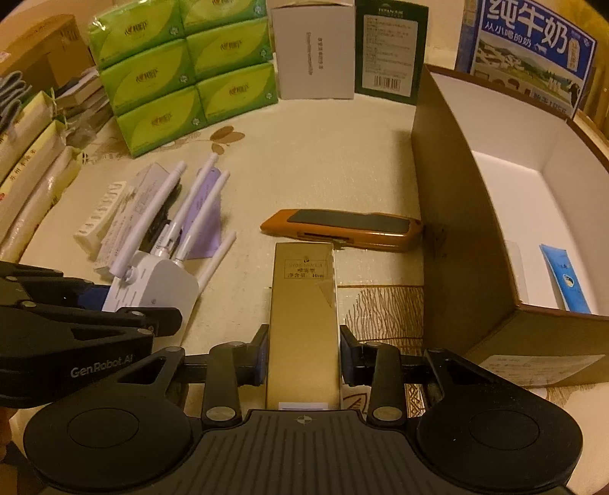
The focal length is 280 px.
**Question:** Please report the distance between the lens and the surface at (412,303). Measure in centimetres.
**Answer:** Approximately 21.3 cm.

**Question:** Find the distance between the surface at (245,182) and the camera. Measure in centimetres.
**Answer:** Estimated at 31.2 cm.

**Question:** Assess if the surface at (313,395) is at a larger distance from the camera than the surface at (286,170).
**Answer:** no

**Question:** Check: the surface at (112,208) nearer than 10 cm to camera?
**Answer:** no

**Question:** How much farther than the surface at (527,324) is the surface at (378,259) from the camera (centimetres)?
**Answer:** Around 15.5 cm deeper.

